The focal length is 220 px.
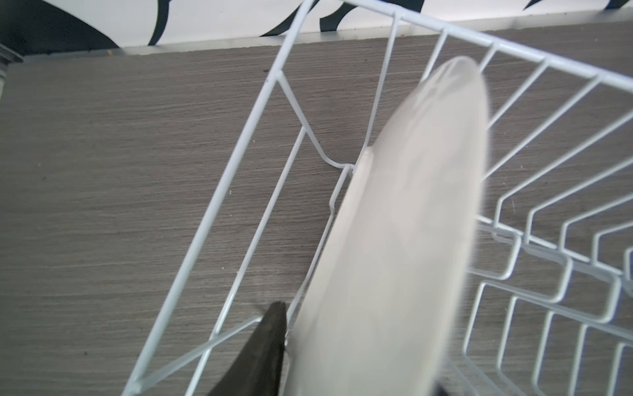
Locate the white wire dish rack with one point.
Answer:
(239, 154)

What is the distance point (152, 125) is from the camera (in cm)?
24.1

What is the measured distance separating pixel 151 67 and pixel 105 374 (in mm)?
292

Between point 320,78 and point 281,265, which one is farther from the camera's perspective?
point 320,78

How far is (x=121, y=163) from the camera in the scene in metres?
0.23

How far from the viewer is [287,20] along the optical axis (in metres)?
0.27

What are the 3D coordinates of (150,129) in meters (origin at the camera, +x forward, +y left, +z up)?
(0.240, 0.188, 0.062)

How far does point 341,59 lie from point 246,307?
257 millimetres

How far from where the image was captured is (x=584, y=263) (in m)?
0.19

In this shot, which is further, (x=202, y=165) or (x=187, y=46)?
(x=187, y=46)

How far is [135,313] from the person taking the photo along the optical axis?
8.04 inches

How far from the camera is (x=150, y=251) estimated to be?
21.4cm

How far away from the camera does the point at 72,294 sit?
8.28 inches

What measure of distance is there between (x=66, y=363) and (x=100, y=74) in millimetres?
280

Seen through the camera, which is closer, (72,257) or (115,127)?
(72,257)

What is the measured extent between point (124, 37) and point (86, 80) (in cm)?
7.3

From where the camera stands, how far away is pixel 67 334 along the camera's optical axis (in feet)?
0.67

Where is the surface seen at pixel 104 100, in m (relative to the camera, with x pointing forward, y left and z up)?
(0.251, 0.248, 0.096)
